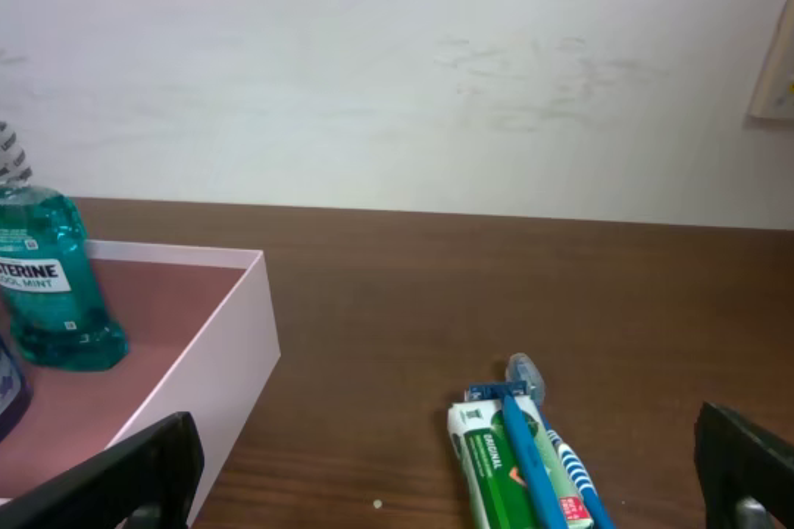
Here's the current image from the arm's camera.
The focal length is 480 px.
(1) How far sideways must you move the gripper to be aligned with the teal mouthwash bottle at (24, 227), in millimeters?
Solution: 246 millimetres left, roughly.
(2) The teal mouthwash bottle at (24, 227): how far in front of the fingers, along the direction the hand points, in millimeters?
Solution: 195 millimetres or so.
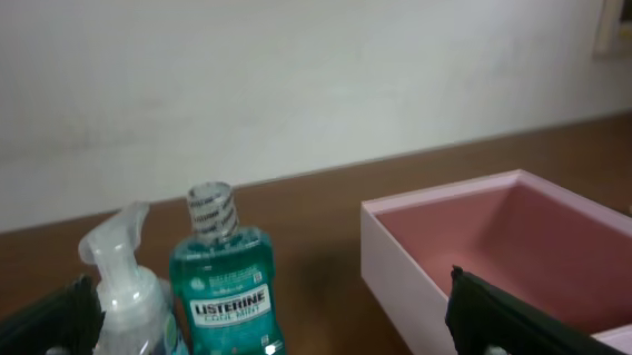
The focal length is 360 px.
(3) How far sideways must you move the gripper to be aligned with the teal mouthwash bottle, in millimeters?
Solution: 36 millimetres left, roughly.
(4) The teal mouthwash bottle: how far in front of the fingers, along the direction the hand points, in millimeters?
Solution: 123 millimetres or so.
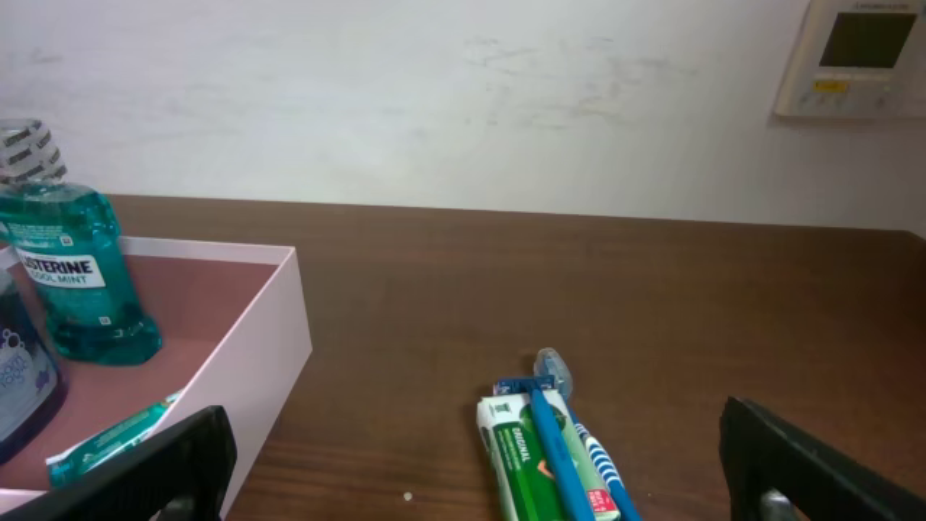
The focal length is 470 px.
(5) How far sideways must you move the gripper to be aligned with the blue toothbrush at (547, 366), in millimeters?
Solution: 61 millimetres right, roughly.
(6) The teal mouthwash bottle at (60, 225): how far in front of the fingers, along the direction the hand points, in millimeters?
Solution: 194 millimetres or so.
